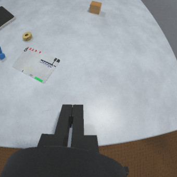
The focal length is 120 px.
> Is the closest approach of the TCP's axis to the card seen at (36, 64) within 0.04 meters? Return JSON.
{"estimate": false}
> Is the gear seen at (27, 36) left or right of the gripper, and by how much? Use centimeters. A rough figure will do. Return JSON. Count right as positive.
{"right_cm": -10}
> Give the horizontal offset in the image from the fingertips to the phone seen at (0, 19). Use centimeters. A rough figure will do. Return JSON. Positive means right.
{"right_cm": -23}
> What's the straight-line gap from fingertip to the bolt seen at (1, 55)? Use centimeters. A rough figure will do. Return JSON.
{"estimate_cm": 19}
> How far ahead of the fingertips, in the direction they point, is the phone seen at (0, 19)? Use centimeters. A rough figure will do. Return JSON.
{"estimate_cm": 19}
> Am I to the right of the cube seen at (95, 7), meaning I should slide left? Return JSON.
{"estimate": false}
